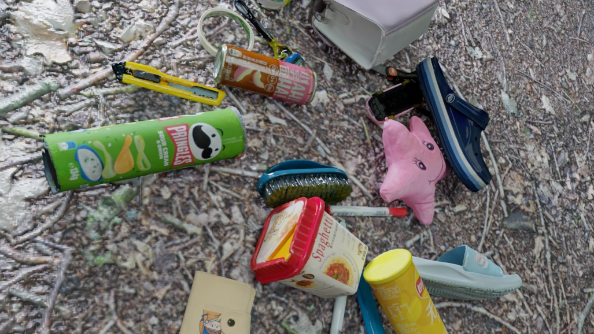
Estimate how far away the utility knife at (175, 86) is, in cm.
73.9
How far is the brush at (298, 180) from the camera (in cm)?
77.9
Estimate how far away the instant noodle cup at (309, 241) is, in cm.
72.3
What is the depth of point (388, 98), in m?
0.950
